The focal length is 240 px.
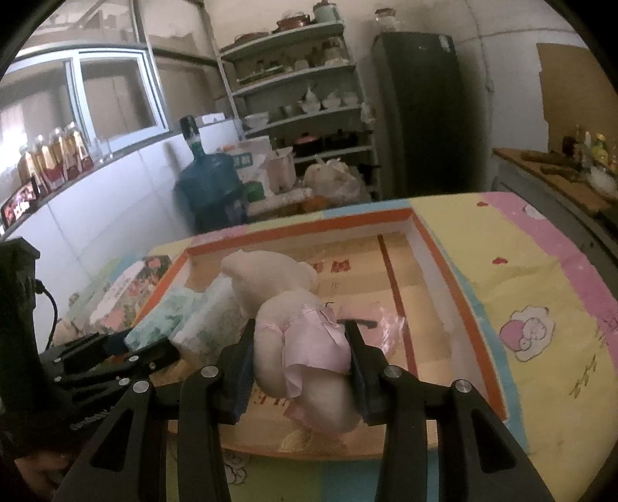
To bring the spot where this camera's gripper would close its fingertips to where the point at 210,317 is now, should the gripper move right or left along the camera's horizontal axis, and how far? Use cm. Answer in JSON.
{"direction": "left", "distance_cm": 6.6}

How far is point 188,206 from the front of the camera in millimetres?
987

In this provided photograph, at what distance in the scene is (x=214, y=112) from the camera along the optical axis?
1.53 metres

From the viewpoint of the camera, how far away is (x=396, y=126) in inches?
58.10

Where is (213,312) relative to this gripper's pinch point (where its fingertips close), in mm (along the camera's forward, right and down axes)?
(28, -65, -2)

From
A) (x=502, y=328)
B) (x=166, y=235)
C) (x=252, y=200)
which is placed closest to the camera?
(x=502, y=328)

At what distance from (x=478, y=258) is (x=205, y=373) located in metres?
0.25

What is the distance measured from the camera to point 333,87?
1.57 m

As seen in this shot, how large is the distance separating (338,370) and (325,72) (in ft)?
6.67

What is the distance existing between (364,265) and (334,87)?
198.5 centimetres

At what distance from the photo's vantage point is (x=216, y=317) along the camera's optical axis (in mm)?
157

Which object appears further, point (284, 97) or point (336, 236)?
point (284, 97)

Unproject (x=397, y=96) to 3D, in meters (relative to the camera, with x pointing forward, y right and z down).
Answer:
(1.238, 0.636, -1.139)

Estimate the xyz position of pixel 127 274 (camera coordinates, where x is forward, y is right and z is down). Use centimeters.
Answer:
(24.1, -22.4, 1.4)

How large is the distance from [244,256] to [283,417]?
10.7 cm

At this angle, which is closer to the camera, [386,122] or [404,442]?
[404,442]

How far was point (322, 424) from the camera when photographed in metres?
0.08

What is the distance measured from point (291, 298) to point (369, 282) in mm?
123

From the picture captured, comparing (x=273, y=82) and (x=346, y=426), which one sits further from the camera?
(x=273, y=82)

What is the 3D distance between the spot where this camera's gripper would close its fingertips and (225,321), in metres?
0.07

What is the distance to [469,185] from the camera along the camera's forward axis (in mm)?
1545

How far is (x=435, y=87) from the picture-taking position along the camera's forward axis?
1.12 m

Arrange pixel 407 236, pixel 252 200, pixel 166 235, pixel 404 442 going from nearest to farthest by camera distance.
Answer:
pixel 404 442
pixel 407 236
pixel 166 235
pixel 252 200

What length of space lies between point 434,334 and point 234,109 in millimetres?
1940

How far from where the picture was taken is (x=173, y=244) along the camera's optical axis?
43.8cm

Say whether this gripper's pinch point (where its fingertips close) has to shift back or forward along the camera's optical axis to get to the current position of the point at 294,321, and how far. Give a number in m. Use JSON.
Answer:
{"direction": "back", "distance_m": 0.032}

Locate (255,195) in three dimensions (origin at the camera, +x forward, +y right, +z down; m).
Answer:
(1.195, -0.257, -0.359)
